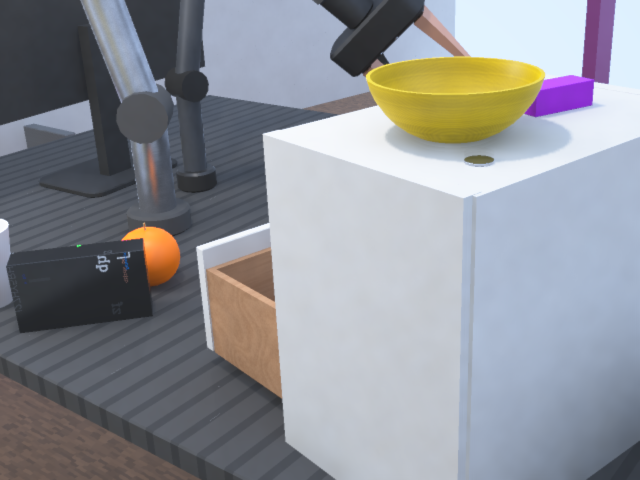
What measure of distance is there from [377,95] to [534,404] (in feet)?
0.865

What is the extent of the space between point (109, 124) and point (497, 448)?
1.100 meters

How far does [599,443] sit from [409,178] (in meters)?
0.328

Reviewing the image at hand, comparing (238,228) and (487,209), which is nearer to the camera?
(487,209)

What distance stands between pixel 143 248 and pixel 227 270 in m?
0.169

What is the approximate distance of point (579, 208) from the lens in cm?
61.2

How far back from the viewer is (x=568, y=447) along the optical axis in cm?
70.2

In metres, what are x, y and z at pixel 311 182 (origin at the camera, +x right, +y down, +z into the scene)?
(-0.007, -0.044, 0.656)

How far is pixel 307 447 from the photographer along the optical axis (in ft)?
2.552

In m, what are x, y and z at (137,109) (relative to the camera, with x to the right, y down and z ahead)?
(-0.262, -0.188, 1.219)

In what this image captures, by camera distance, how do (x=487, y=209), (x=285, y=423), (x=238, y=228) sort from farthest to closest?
(x=238, y=228) > (x=285, y=423) > (x=487, y=209)

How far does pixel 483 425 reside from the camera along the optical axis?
2.008 feet

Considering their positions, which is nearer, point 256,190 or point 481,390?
point 481,390

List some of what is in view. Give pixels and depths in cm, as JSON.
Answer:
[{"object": "coin", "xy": [479, 161], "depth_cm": 59.3}, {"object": "monitor", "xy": [74, 72], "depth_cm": 148.1}]

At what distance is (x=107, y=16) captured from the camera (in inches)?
46.42

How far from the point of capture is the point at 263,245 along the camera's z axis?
36.95 inches

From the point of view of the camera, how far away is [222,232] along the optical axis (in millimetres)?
1305

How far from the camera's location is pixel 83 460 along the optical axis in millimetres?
2199
